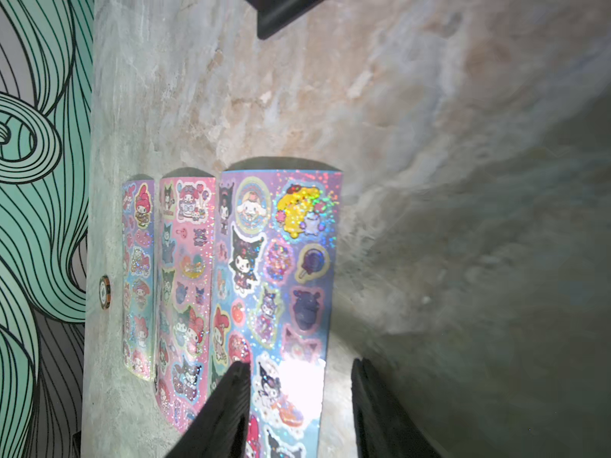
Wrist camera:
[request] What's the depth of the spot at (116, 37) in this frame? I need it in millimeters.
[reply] 262
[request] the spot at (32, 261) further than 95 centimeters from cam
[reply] no
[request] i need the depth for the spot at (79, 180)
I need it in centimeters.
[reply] 40.4
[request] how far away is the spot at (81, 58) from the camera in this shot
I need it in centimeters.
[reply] 37.7
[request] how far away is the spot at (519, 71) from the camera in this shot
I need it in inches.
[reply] 2.6
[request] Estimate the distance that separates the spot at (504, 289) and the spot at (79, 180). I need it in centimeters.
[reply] 54.5
